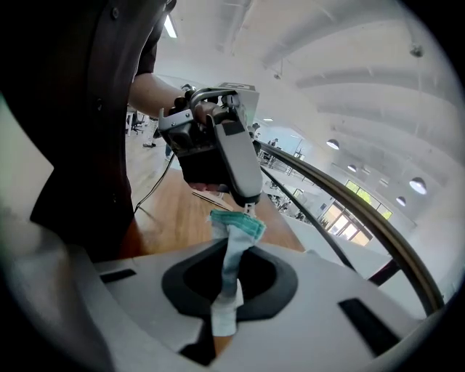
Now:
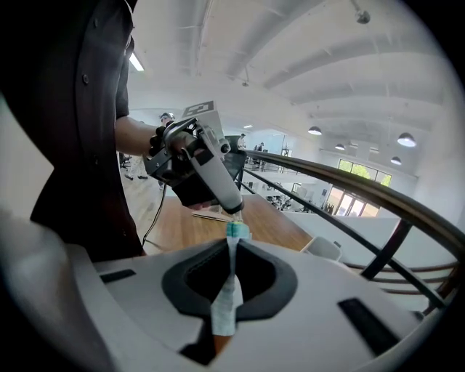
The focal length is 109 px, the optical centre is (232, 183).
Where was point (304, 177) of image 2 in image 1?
[308, 185]
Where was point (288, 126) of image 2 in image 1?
[308, 130]
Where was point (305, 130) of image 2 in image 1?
[324, 140]
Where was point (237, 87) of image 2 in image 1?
[268, 77]
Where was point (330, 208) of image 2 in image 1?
[324, 223]
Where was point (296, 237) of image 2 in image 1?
[289, 242]
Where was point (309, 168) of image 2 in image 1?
[318, 178]
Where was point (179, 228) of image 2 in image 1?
[176, 203]
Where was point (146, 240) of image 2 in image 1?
[139, 208]
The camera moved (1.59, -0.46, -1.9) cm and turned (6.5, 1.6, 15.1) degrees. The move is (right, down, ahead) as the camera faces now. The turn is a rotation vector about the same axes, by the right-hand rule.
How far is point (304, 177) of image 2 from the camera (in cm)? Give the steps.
In image 1: (308, 185)
Lens distortion: too large to triangulate
Depth by eye: about 602.3 cm
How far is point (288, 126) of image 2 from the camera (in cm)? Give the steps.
In image 1: (308, 130)
Lens distortion: too large to triangulate
Depth by eye: about 456.7 cm
